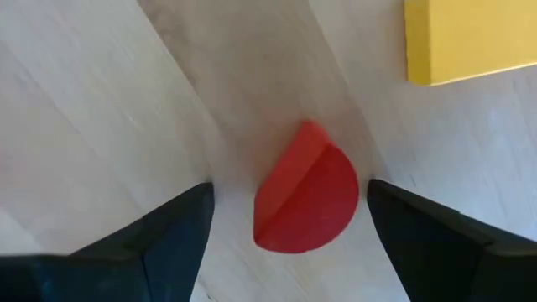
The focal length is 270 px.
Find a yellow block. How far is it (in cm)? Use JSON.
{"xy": [470, 38], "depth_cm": 8.4}
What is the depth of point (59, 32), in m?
0.090
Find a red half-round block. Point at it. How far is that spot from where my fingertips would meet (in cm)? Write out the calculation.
Where the fingertips would meet: at (294, 195), depth ≈ 10.9 cm
Red half-round block: at (306, 192), depth ≈ 8.8 cm
Forward = object depth - fingertip depth = 8.8 - 10.9 = -2.1 cm
Right of the fingertips ≈ 0.2 cm
Down from the fingertips ≈ -0.4 cm
Distance = sqrt(forward^2 + right^2 + down^2) = sqrt((-2.1)^2 + 0.2^2 + (-0.4)^2) = 2.1 cm
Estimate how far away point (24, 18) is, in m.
0.088
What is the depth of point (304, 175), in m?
0.086
